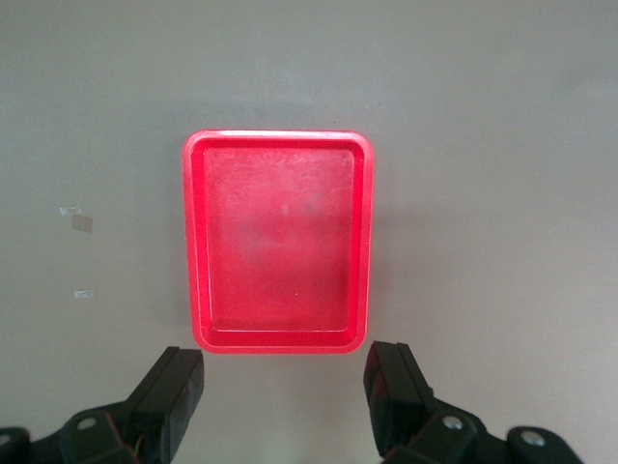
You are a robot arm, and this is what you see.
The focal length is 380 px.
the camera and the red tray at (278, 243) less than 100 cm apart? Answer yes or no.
Yes.
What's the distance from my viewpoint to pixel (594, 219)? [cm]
56.8 cm or so.
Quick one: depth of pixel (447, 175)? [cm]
55.0 cm or so.
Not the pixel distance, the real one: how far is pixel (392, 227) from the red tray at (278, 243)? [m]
It comes to 0.174 m.
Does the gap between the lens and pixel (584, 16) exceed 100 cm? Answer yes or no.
No.
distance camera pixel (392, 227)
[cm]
The camera is 56.5 cm from pixel (392, 227).
